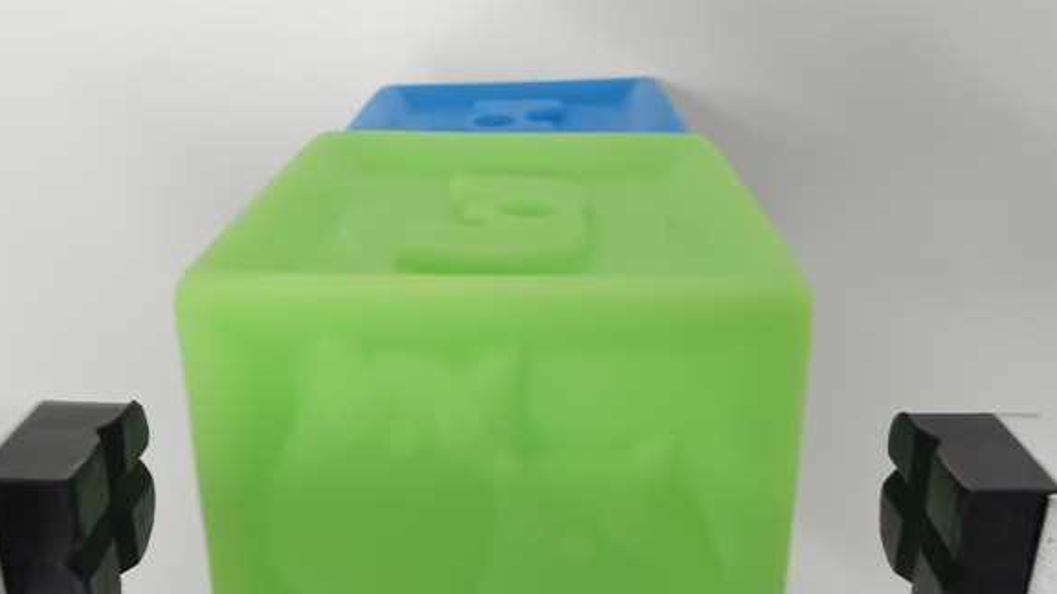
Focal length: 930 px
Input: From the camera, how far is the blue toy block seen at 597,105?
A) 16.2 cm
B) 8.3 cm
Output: A)
